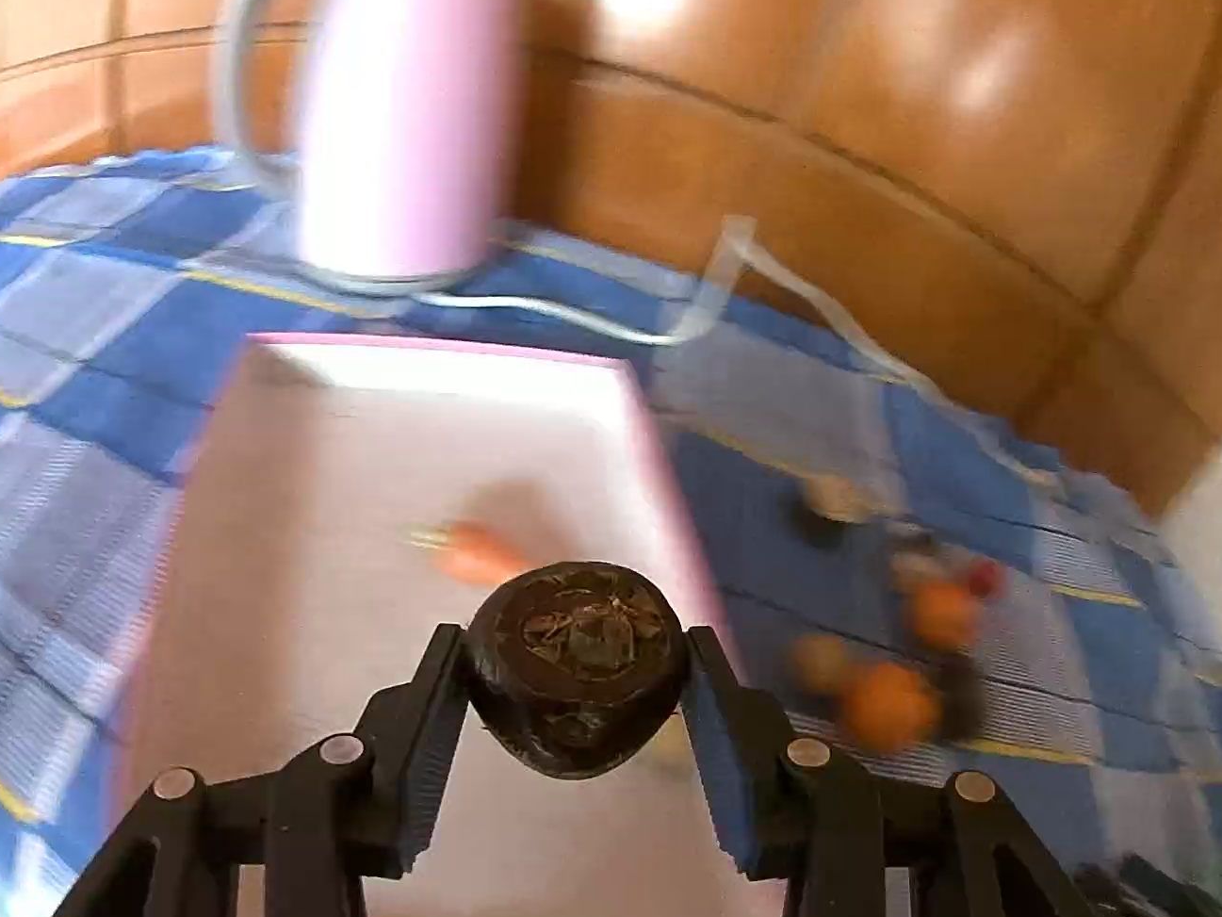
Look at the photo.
Does the dark round fruit at pixel (578, 647) have a width below 9.9cm?
Yes

If the robot picked up the pink kettle and carried it to the dark round fruit at pixel (578, 647), would that object end up farther from the camera or closer to it than where it started?
Closer

If the pink kettle were slid to the dark round fruit at pixel (578, 647), which way would it move in the image, down or up?
Down

which way should the pink kettle move sideways to be horizontally centered in the image? one word please.
Right

